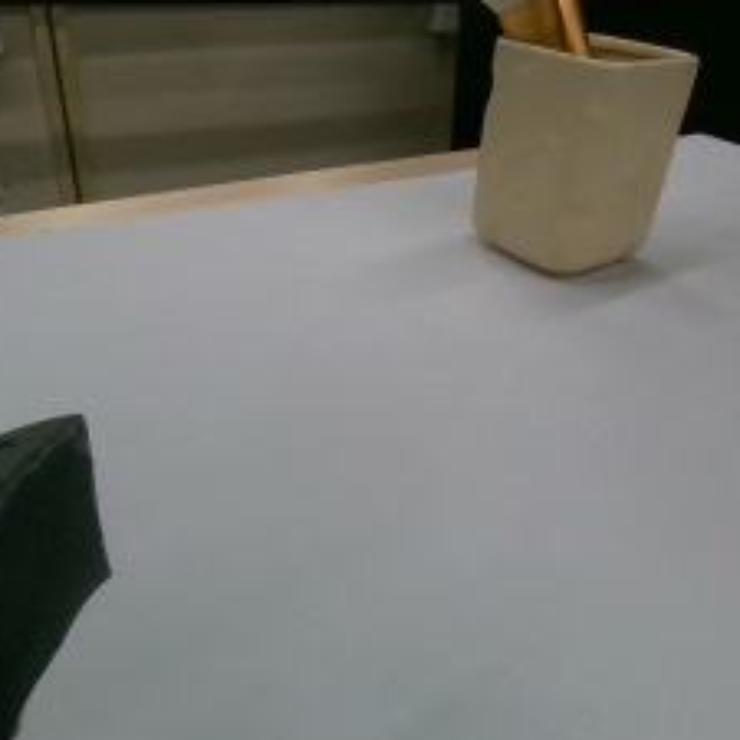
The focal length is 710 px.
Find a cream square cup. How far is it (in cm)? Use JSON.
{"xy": [580, 152], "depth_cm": 34.2}
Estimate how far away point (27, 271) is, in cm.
35.5
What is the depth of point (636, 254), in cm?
41.9
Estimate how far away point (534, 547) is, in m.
0.221
